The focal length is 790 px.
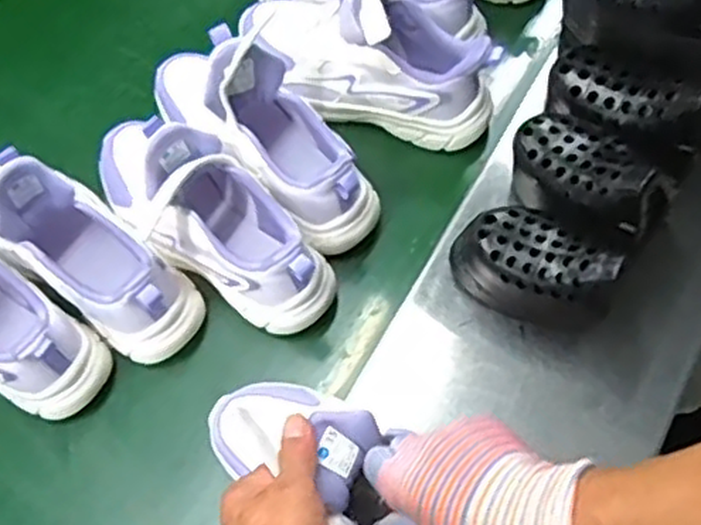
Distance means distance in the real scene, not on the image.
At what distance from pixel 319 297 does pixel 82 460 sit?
237mm

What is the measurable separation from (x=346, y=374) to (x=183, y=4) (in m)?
0.45

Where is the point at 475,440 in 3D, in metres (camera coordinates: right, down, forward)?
(0.073, 0.105, 0.457)

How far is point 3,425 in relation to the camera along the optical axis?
2.176ft

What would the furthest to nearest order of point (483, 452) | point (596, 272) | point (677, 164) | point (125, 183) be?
point (125, 183) > point (677, 164) > point (596, 272) > point (483, 452)

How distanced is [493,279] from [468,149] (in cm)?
19.3

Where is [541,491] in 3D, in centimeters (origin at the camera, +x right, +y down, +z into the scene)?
(10.8, 13.0, 43.6)

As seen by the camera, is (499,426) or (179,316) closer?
(499,426)

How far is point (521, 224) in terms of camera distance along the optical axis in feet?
1.99

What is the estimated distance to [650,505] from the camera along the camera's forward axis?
15.11 inches

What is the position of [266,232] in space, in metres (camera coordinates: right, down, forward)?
(-0.073, -0.026, 0.699)

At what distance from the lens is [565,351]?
64.8 centimetres

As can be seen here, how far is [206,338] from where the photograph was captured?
706 mm

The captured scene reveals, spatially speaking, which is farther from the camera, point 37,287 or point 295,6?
point 295,6

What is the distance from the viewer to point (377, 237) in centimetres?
75.6

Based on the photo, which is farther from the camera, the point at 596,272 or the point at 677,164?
the point at 677,164

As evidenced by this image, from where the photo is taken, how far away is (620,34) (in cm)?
65.4

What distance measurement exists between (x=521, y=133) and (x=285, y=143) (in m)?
0.24

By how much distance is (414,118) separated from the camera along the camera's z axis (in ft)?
2.42

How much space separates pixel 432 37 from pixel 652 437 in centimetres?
40.5

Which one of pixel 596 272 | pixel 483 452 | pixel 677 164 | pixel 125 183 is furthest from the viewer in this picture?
pixel 125 183

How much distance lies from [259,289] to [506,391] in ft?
0.71

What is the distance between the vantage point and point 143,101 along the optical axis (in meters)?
0.80
